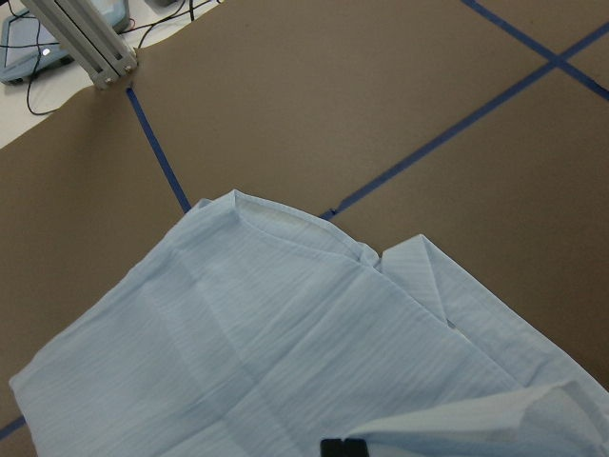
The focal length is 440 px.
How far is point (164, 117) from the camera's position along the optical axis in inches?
22.25

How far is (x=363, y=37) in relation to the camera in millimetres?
526

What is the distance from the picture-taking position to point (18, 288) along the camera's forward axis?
1.656ft

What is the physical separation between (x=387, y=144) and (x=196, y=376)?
0.939 ft

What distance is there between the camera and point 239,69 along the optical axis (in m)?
0.565

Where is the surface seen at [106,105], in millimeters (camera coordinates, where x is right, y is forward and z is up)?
(-277, 610, 169)

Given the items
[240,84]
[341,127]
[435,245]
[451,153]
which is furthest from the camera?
[240,84]

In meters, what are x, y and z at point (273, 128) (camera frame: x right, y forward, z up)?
(-0.037, 0.502, 0.113)

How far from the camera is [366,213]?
1.374 feet

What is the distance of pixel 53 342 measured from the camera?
0.450m

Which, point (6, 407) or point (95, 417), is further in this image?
point (6, 407)

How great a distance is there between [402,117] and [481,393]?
27.3 centimetres

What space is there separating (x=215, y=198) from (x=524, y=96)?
329mm

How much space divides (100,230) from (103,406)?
198 millimetres

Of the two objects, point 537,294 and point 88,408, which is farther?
point 88,408

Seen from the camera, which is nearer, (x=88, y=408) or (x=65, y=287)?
(x=88, y=408)

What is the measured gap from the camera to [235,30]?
1.980 feet

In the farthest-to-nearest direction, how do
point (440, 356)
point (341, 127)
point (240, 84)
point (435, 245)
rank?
point (240, 84), point (341, 127), point (435, 245), point (440, 356)

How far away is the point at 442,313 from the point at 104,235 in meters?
0.376

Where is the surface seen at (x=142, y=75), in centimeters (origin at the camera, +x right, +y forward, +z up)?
(-22.9, 61.6, 21.2)

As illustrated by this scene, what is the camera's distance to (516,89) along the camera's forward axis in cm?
43.2

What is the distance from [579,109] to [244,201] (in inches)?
13.06

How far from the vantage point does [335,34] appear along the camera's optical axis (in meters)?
0.542
